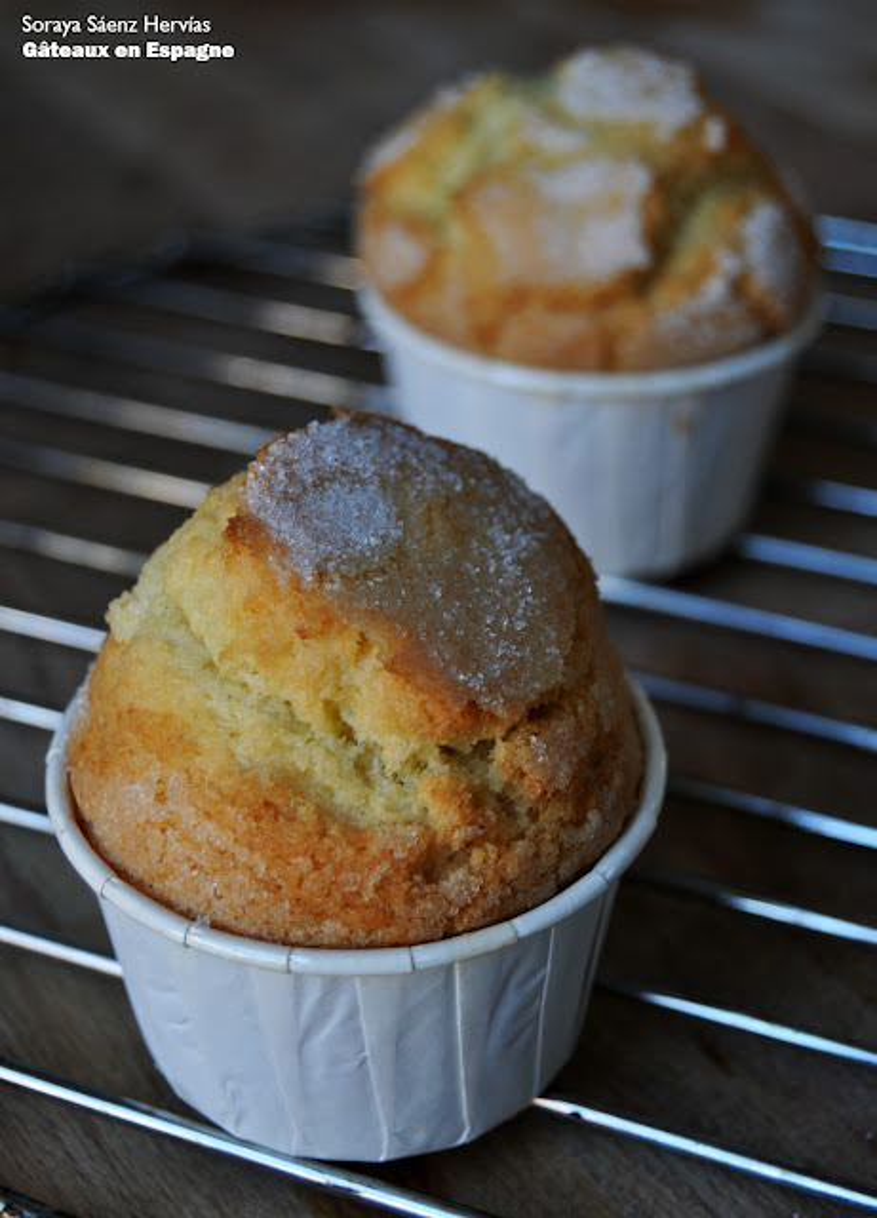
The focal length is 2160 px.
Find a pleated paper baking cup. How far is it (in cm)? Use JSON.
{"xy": [360, 1005], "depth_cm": 22.7}
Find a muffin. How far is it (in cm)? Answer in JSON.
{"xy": [360, 699], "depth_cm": 22.8}
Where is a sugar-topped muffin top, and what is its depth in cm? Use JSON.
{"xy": [583, 217], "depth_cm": 32.6}
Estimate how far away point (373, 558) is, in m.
0.23
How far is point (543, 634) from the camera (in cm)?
23.4
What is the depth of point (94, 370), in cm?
39.0
